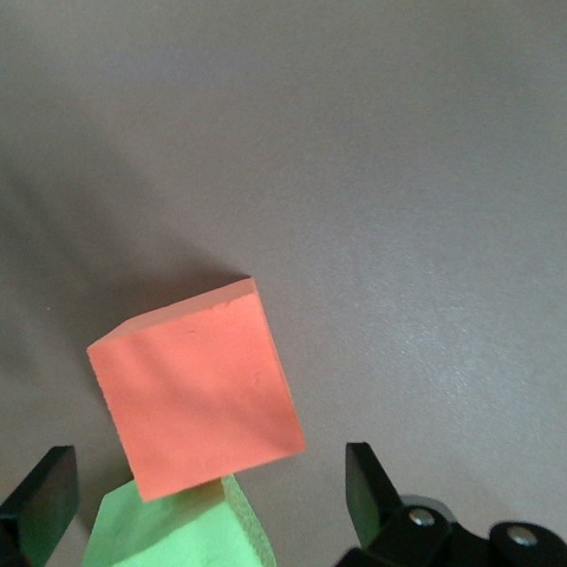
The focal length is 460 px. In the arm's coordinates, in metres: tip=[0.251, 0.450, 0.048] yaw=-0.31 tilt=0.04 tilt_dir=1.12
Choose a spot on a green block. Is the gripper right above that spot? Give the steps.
Green block: at (181, 527)
Going straight down, the gripper lands at: (212, 451)
Error right in the image ≈ -0.012 m
Error up in the image ≈ -0.026 m
Image right, in the arm's axes = (cos(yaw), sin(yaw)) = (cos(-0.31), sin(-0.31)) = (0.952, -0.305)
Image up, in the arm's axes = (-sin(yaw), cos(yaw)) = (0.305, 0.952)
Move = error right × image right + error up × image up = -0.012 × (0.952, -0.305) + (-0.026) × (0.305, 0.952) = (-0.019, -0.021) m
Target = tip + move = (0.251, 0.450) + (-0.019, -0.021) = (0.232, 0.429) m
Distance to move = √((-0.019)² + (-0.021)²) = 0.028 m
Lined up (within 0.02 m)? 0.028 ≥ 0.02, so no
